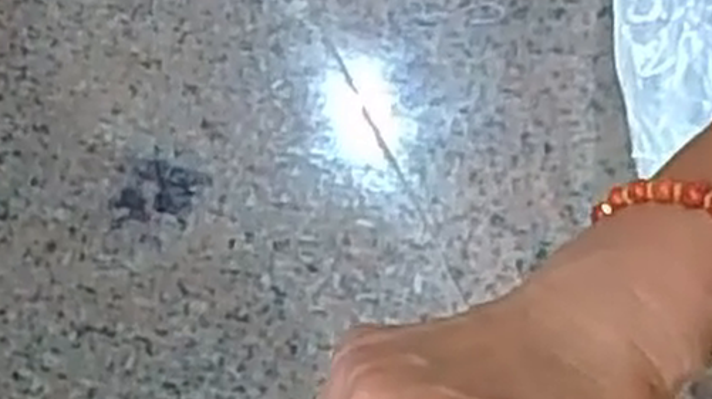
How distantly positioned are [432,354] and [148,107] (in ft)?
3.302

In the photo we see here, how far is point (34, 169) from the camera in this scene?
1.216 metres

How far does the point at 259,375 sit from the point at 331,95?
341 millimetres

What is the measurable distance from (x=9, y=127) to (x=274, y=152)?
298 millimetres

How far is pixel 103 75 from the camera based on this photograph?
1285mm

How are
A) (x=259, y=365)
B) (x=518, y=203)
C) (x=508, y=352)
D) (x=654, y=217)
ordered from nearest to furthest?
1. (x=508, y=352)
2. (x=654, y=217)
3. (x=259, y=365)
4. (x=518, y=203)

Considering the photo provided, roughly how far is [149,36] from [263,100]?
0.528 feet

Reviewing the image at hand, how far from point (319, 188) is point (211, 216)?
0.401 feet

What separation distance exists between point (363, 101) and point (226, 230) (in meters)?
0.226

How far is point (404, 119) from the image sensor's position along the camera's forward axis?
4.229 ft

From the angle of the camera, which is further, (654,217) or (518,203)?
(518,203)

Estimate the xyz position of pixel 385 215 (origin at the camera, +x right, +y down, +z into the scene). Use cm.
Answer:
(3.1, 1.6, 123.1)

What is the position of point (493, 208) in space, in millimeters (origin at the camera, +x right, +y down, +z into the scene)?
(148, 8, 1247)

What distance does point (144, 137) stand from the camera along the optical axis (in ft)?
4.095

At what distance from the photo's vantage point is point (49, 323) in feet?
3.699

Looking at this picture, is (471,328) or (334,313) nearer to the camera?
(471,328)

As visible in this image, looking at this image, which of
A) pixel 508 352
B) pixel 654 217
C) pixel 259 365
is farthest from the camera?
pixel 259 365

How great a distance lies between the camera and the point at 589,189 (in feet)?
4.130

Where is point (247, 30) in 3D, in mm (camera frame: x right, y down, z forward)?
(-128, -200, 1332)

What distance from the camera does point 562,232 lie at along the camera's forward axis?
1.250 m

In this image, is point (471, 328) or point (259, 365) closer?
point (471, 328)

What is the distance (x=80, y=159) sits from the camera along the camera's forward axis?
1233 mm

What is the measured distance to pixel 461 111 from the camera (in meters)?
1.303
